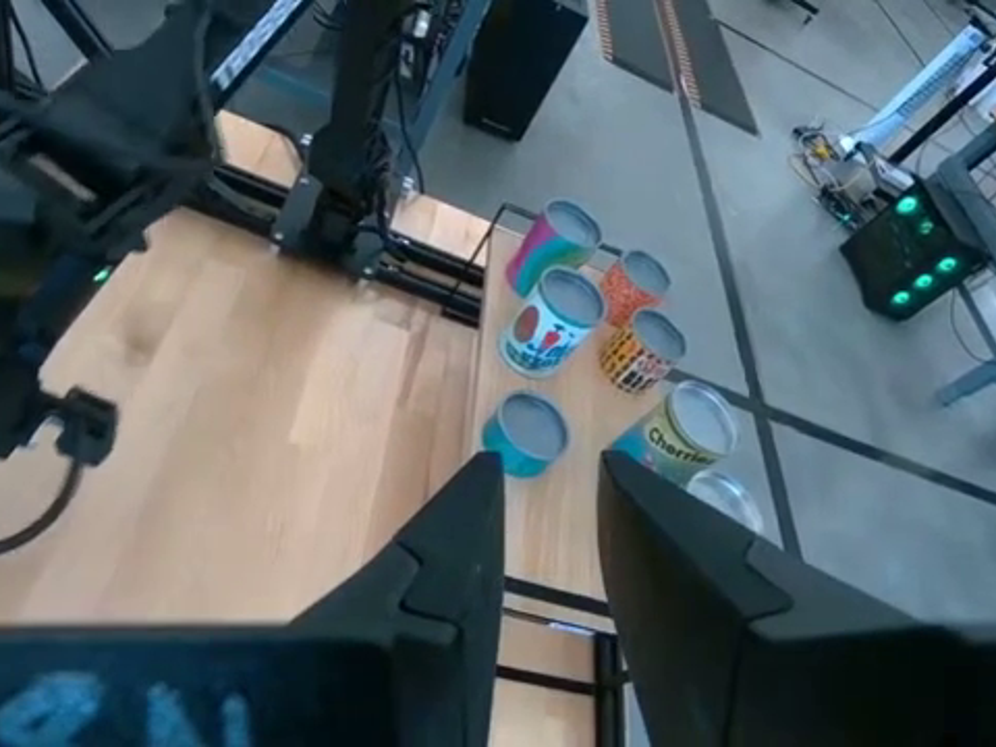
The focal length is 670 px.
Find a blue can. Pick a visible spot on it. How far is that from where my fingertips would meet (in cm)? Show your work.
Where the fingertips would meet: at (542, 481), depth ≈ 10.9 cm
Blue can: at (528, 426), depth ≈ 53.4 cm
Ahead = object depth − fingertip depth = 53.4 − 10.9 = 42.5 cm
Right of the fingertips ≈ 2.9 cm
Down from the fingertips ≈ 2.9 cm
Straight-line distance = √(ahead² + right² + down²) = √(42.5² + 2.9² + 2.9²) = 42.7 cm
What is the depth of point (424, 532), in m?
0.075
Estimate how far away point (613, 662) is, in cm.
62.8
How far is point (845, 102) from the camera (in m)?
5.140
